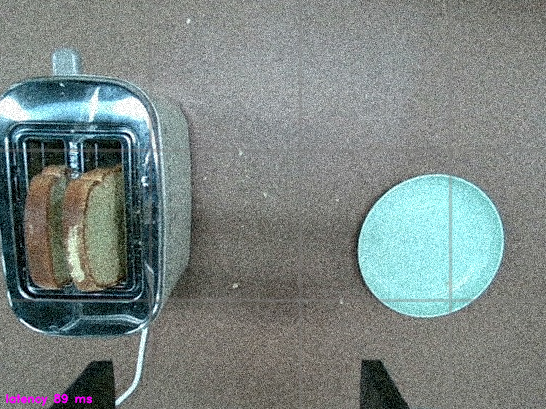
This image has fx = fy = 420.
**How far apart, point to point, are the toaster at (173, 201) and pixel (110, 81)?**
~135 millimeters

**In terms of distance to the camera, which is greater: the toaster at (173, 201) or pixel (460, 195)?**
Pixel (460, 195) is deeper.

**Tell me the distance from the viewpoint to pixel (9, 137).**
Looks like 366 millimeters.

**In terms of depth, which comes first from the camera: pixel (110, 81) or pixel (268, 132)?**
Pixel (110, 81).

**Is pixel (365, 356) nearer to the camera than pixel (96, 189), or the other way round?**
Pixel (96, 189) is closer.

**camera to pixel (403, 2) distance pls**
The camera is 535 millimeters from pixel (403, 2).

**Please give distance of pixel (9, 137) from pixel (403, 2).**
Roughly 478 millimeters.

